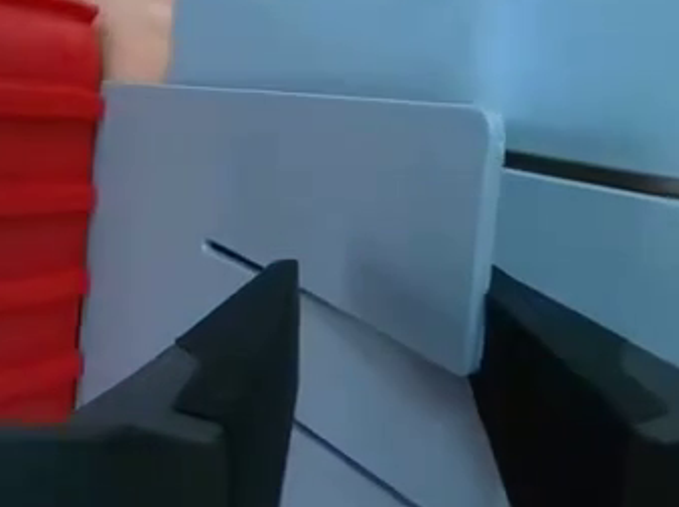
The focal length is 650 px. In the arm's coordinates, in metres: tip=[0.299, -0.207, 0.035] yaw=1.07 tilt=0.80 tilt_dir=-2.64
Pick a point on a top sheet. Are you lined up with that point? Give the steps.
Top sheet: pixel (313, 194)
Going straight down, the gripper lands at: (382, 284)
Offset right in the picture ≈ -0.017 m
Offset up in the picture ≈ 0.015 m
Picture right, in the arm's axes = (cos(yaw), sin(yaw)) = (cos(1.07), sin(1.07)) = (0.480, 0.877)
Picture up, in the arm's axes = (-sin(yaw), cos(yaw)) = (-0.877, 0.480)
Move = offset right × picture right + offset up × picture up = -0.017 × (0.480, 0.877) + 0.015 × (-0.877, 0.480) = (-0.021, -0.008) m
Target = tip + move = (0.299, -0.207) + (-0.021, -0.008) = (0.278, -0.215) m
Length of the move = √((-0.021)² + (-0.008)²) = 0.022 m
Lined up (within 0.02 m)? 0.022 ≥ 0.02, so no
